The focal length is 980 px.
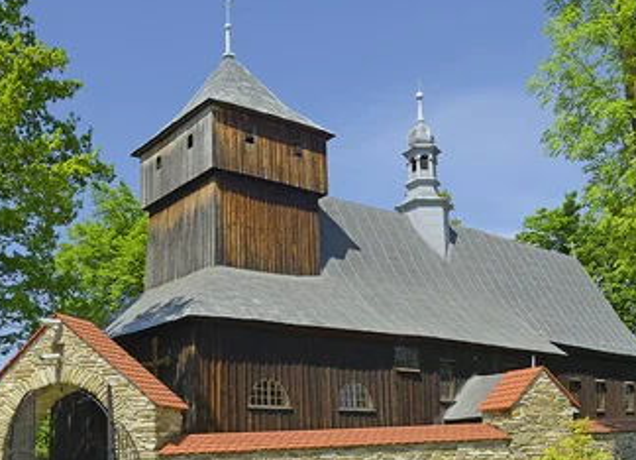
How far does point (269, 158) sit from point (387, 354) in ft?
20.1

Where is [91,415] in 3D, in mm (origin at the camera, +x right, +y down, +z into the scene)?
(-6397, 5219, 27557)

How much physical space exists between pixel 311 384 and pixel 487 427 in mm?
6030

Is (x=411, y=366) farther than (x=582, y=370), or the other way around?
(x=582, y=370)

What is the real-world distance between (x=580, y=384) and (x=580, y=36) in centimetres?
1867

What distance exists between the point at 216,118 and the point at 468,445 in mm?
11123

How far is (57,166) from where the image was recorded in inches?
802

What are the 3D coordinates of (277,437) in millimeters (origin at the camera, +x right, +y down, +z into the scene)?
(-707, 3562, 17097)

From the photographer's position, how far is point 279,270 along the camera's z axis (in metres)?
26.5

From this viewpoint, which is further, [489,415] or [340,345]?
[340,345]

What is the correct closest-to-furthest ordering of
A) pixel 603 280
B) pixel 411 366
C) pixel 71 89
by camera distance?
1. pixel 71 89
2. pixel 411 366
3. pixel 603 280

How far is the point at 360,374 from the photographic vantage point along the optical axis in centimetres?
2554

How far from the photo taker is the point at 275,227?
87.5 ft

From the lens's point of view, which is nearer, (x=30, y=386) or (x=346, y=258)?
(x=30, y=386)

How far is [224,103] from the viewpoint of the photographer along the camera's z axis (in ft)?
84.3

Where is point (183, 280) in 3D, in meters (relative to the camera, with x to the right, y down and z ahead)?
(-3.56, 1.32, 25.78)

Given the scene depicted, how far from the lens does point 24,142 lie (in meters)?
20.7

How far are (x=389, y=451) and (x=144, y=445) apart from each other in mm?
4592

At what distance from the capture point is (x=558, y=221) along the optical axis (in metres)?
51.2

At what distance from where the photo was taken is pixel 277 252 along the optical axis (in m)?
26.6

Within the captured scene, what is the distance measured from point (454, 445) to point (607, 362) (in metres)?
18.1

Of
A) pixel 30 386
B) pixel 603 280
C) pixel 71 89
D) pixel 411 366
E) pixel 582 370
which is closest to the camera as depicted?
pixel 30 386

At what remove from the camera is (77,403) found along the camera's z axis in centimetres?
2814
